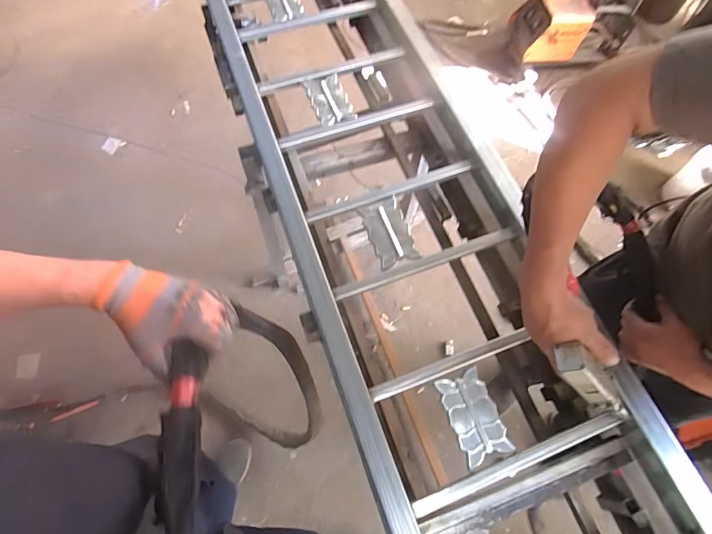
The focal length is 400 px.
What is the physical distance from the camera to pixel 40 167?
6.695 ft

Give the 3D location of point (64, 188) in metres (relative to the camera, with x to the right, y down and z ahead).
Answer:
(-1.478, -0.401, 2.038)

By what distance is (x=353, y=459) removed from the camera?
1360 mm

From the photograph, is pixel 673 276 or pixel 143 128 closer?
pixel 673 276

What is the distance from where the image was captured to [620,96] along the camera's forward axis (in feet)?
1.44

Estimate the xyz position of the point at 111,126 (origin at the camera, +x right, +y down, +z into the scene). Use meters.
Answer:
(-1.224, -0.702, 2.011)

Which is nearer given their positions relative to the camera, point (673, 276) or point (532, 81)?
point (673, 276)

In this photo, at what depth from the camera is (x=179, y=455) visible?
0.40 metres

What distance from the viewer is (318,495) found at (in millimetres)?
1325

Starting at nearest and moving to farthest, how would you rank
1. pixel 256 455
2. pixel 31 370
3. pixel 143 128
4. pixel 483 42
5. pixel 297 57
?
pixel 297 57, pixel 256 455, pixel 31 370, pixel 143 128, pixel 483 42

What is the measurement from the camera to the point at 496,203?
82.7 cm

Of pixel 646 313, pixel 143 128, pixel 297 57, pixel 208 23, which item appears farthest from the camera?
pixel 143 128

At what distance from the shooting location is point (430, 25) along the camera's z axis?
2500 mm

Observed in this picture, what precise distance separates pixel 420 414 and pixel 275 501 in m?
0.57

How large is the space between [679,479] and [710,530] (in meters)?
0.07

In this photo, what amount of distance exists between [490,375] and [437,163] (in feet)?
2.89

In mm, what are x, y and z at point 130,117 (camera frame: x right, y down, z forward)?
(-1139, -755, 2033)

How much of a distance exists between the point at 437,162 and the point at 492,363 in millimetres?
843

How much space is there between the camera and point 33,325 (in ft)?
5.11

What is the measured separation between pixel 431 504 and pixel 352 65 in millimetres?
895

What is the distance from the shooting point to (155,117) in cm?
205.5

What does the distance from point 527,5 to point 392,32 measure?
1.56 meters

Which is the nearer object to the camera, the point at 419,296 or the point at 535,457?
the point at 535,457
